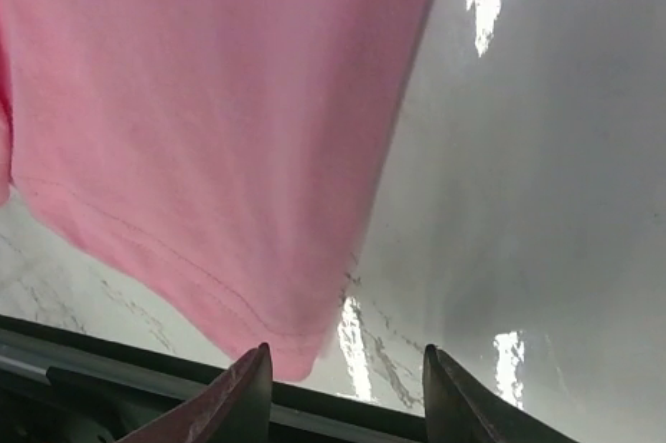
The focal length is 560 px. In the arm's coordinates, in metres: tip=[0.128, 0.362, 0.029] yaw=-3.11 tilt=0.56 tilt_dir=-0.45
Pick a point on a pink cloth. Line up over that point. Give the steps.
Pink cloth: at (198, 91)
Spot straight below the gripper: (377, 321)
Error right in the image ≈ -0.051 m
Error up in the image ≈ 0.060 m
Image right, in the arm's axes = (cos(yaw), sin(yaw)) = (cos(-3.11), sin(-3.11)) = (-1.000, -0.032)
Image up, in the arm's axes = (-sin(yaw), cos(yaw)) = (0.032, -1.000)
Move = error right · image right + error up · image up = -0.051 · (-1.000, -0.032) + 0.060 · (0.032, -1.000) = (0.053, -0.058) m
New position = tip + move = (0.128, 0.362) + (0.053, -0.058) = (0.181, 0.304) m
Length of the move = √(0.053² + (-0.058)²) = 0.079 m
Lined up before moving (within 0.02 m)? 0.079 ≥ 0.02, so no
